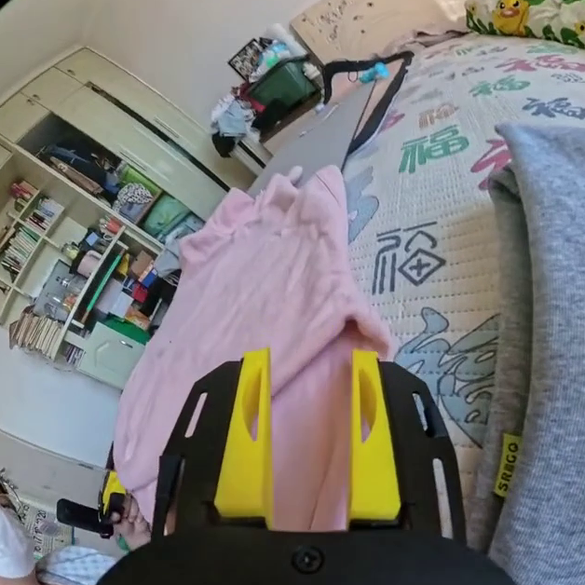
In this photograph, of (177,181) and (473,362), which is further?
(177,181)

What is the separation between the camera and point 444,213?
0.209 m

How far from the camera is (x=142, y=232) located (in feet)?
6.698

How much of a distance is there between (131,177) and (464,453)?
2.735m

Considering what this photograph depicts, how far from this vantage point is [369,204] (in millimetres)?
304

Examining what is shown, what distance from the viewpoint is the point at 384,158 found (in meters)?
0.357

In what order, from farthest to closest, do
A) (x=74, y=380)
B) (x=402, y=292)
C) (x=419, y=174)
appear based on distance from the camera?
(x=74, y=380)
(x=419, y=174)
(x=402, y=292)

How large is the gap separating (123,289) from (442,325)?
102.71 inches

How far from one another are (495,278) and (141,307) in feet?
8.699

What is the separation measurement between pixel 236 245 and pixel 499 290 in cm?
43.2

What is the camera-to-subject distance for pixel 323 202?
0.319m

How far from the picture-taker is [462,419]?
112 millimetres

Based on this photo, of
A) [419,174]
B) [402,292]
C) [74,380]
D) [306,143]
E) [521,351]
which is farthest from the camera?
[74,380]

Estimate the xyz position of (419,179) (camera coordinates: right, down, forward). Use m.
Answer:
(0.136, -0.132, 0.267)

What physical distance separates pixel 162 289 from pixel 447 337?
8.321 ft

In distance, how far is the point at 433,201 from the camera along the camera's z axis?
0.229 m

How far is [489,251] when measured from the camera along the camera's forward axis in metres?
0.157

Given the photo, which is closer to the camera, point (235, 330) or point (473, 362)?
point (473, 362)

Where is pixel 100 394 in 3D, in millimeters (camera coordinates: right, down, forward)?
(-1784, 813, 1935)

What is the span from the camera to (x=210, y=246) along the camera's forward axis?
0.594 m

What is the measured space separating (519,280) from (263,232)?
37.3cm

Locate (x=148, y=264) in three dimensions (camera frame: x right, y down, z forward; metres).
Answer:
(-1.228, -0.292, 2.129)

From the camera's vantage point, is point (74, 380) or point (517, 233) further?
point (74, 380)
